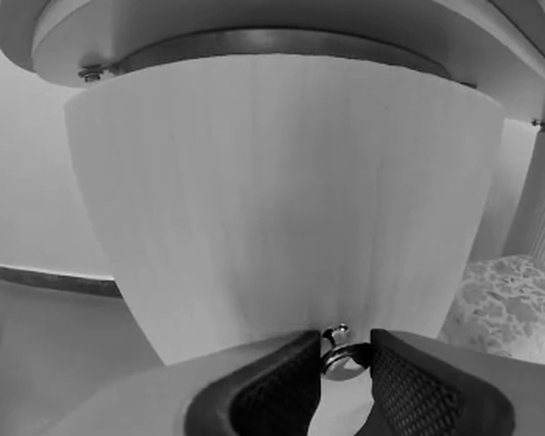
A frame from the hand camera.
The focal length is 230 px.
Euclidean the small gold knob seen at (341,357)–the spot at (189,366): 6.5 cm
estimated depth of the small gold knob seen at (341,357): 9.7 cm
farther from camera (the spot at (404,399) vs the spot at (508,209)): the spot at (508,209)
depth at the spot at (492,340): 20.4 cm
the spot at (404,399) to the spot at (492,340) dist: 28.8 cm
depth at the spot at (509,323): 21.3 cm
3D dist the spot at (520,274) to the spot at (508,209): 57.0 cm
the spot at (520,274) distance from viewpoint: 28.2 cm
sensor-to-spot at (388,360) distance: 8.4 cm
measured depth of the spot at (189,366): 8.1 cm
